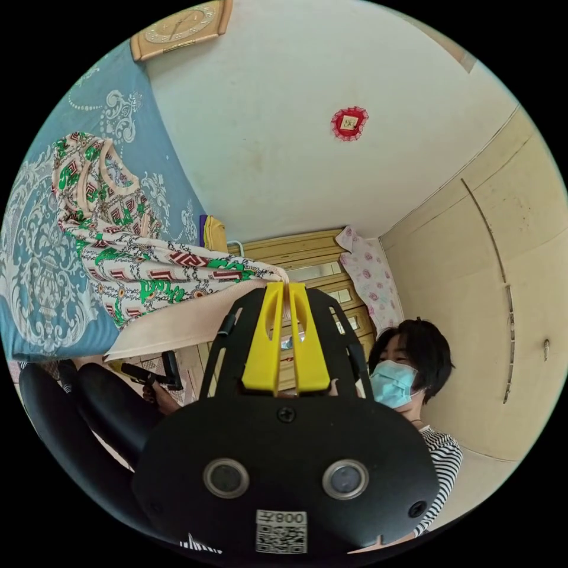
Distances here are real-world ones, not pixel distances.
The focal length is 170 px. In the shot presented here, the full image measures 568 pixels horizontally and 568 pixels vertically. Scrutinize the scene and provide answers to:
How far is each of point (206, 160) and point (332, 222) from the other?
174.1cm

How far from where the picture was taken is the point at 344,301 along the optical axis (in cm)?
208.6

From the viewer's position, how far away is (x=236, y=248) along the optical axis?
1.963 meters

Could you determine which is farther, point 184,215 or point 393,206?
point 393,206

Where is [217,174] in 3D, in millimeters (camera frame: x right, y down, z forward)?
(-488, -812, 954)

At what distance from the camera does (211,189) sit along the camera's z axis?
1.069m

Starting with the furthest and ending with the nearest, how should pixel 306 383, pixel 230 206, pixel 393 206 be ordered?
pixel 393 206 > pixel 230 206 > pixel 306 383

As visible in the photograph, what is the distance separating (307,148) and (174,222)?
1017mm

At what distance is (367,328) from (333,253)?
1.112 metres

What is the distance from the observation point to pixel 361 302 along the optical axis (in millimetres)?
2120

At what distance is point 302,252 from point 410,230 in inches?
78.14

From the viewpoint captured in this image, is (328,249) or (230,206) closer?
(230,206)

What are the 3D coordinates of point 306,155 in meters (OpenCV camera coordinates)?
(0.155, -0.989, 0.992)

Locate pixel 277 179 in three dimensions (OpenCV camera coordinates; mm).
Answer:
(-67, -891, 1186)

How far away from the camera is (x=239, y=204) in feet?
4.453

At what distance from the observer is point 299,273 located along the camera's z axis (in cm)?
203.5

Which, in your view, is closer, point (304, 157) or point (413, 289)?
point (304, 157)

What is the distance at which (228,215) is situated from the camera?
57.16 inches

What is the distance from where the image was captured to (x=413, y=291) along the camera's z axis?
2350 mm

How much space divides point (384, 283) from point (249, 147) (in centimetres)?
226.6

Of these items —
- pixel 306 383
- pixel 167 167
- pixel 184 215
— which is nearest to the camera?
pixel 306 383

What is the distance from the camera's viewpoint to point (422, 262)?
2.106 m

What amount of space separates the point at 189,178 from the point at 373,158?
149.6 centimetres
